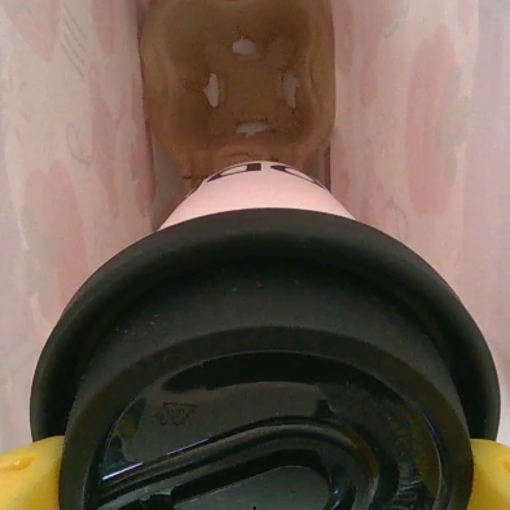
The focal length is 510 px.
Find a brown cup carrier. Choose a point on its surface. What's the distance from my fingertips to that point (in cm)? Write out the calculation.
Where the fingertips would meet: pixel (267, 467), depth ≈ 9.3 cm
Brown cup carrier: pixel (251, 26), depth ≈ 29.6 cm
Ahead = object depth - fingertip depth = 29.6 - 9.3 = 20.3 cm
Right of the fingertips ≈ -0.8 cm
Down from the fingertips ≈ -17.9 cm
Distance = √(ahead² + right² + down²) = √(20.3² + (-0.8)² + (-17.9)²) = 27.1 cm
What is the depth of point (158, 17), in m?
0.273
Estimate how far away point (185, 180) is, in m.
0.325
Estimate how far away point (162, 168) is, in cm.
33.1
